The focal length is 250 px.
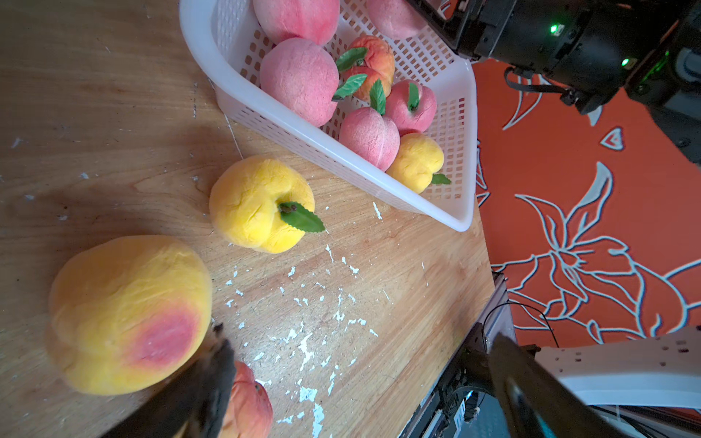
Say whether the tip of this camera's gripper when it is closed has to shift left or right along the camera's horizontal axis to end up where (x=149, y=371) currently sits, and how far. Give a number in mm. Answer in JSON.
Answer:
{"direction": "left", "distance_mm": 109}

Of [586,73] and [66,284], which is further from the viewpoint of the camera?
[586,73]

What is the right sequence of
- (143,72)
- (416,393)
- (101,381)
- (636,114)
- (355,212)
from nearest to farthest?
(101,381) < (143,72) < (355,212) < (416,393) < (636,114)

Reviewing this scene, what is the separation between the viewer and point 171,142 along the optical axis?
0.200 m

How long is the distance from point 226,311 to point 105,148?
0.479 ft

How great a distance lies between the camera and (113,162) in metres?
0.175

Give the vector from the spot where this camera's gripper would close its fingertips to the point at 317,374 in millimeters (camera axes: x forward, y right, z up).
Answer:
(174, -41, -116)

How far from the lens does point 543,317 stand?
2.160ft

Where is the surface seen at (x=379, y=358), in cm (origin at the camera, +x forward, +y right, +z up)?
(33.4, 3.4, -18.7)

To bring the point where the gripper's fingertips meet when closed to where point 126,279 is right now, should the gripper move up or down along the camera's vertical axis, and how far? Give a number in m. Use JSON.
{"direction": "up", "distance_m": 0.019}

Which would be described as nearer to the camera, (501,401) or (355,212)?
(501,401)

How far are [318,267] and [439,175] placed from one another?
198 mm

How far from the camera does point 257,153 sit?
248 millimetres

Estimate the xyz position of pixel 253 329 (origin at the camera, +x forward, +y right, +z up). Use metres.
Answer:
(0.229, -0.094, -0.103)

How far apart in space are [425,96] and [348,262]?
0.775 ft

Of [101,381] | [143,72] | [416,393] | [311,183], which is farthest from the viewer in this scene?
[416,393]

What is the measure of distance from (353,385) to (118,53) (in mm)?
375

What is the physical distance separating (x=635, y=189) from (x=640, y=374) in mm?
364

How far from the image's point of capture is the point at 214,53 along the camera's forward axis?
130 mm

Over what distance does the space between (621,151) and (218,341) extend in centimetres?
74.1

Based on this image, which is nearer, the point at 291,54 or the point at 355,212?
the point at 291,54

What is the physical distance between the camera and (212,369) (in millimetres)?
80

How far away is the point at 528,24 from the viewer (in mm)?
194

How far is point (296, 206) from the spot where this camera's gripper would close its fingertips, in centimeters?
11.2

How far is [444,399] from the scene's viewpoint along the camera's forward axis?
0.424 m

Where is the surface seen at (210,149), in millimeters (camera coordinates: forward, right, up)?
(220, -129, 52)

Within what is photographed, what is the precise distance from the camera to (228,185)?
0.584ft
